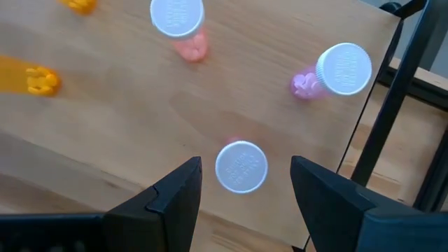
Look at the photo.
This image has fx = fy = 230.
- Distance from the jaw tips to the pink bottle at <341, 68> along the approach axis? Tell me briefly.
- Around 0.020 m forward.
- Distance from the jaw tips to the red-pink at <178, 17> along the approach axis? Tell me briefly.
- Around 0.027 m forward.
- To line the hand up with the pink bottle at <341, 68>, how far left or right, and how far up or down? Reply in plain English.
- 0.046 m right and 0.043 m up to line up with the pink bottle at <341, 68>.
